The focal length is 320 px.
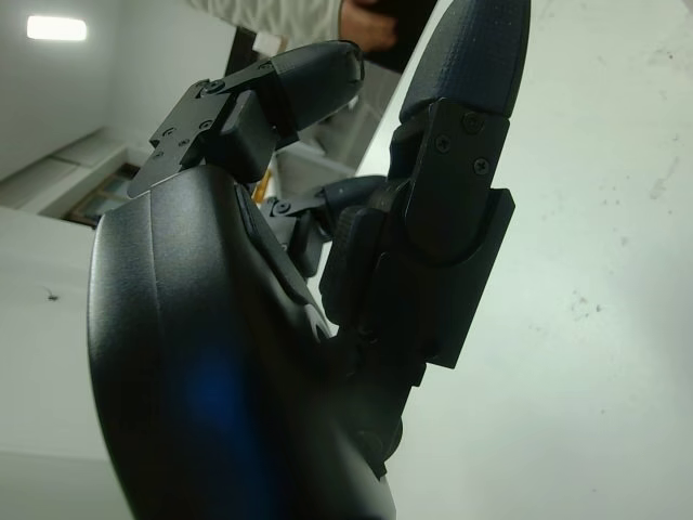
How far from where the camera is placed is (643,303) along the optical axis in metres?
0.11

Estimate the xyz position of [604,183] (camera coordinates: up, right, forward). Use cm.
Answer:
(2.9, 11.4, 13.6)

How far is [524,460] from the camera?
0.452ft

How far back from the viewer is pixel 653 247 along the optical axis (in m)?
0.11

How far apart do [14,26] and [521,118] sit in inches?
83.57

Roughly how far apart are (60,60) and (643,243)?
2384 mm

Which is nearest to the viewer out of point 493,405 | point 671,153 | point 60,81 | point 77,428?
point 671,153

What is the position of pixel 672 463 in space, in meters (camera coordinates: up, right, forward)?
(-0.063, 0.100, 0.091)

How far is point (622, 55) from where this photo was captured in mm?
141

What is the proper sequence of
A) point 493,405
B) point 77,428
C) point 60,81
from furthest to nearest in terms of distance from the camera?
1. point 60,81
2. point 77,428
3. point 493,405

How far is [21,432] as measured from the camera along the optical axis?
79.2cm

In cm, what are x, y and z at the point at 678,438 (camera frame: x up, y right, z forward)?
(-5.6, 10.2, 9.1)

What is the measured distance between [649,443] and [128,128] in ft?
9.03

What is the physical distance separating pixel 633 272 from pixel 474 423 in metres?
0.10

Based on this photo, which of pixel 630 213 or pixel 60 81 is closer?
pixel 630 213

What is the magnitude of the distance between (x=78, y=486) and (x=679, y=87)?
3.856 feet

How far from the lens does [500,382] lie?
160 millimetres

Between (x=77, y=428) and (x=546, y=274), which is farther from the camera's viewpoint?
(x=77, y=428)

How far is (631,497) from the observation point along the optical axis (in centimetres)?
9.8

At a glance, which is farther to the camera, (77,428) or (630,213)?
(77,428)

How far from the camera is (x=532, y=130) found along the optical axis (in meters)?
0.18

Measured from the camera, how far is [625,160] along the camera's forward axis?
13.0 centimetres

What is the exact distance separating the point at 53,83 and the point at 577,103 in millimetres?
2351
